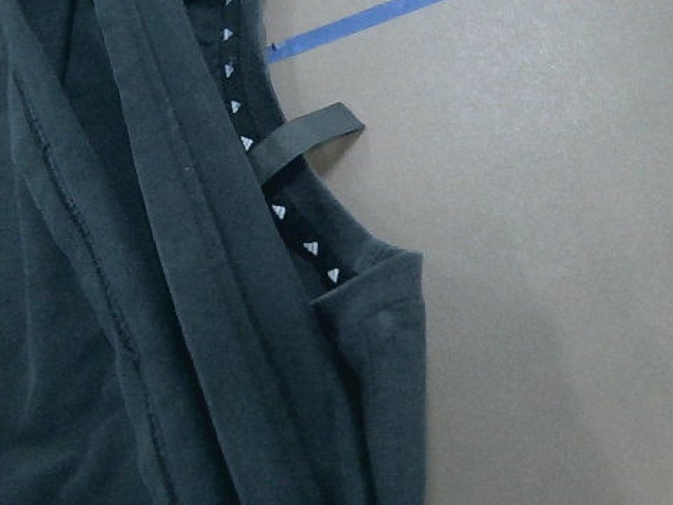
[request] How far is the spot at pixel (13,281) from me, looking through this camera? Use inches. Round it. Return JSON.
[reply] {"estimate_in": 10}
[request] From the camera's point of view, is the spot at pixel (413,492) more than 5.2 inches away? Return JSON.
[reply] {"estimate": true}
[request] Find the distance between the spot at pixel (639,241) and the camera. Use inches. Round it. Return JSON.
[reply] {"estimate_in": 9}
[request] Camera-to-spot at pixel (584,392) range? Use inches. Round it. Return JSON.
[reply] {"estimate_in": 8}
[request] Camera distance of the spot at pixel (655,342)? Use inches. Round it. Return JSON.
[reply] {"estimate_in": 8}
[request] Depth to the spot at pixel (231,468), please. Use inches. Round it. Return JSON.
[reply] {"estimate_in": 8}
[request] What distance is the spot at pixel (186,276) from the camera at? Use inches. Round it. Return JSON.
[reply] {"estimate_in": 9}
